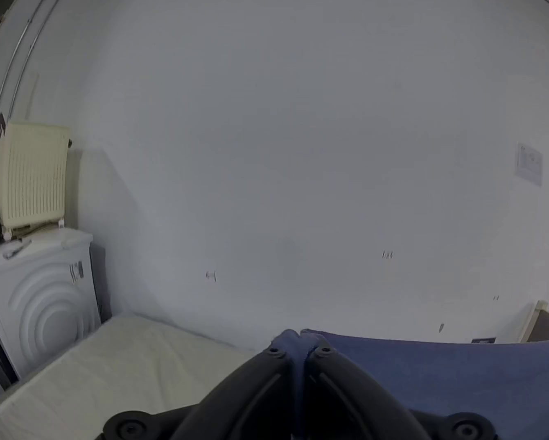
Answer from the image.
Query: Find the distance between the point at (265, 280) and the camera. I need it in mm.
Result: Maybe 846 mm.
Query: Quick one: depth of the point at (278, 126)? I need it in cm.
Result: Roughly 78.3 cm from the viewpoint.
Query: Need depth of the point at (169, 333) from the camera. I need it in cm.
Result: Roughly 82.5 cm.
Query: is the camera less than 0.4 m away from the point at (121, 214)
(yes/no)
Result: No.
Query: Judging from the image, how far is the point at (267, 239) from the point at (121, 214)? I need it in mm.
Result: About 703 mm apart.
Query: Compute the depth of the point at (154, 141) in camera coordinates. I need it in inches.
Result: I'd estimate 34.6 in.
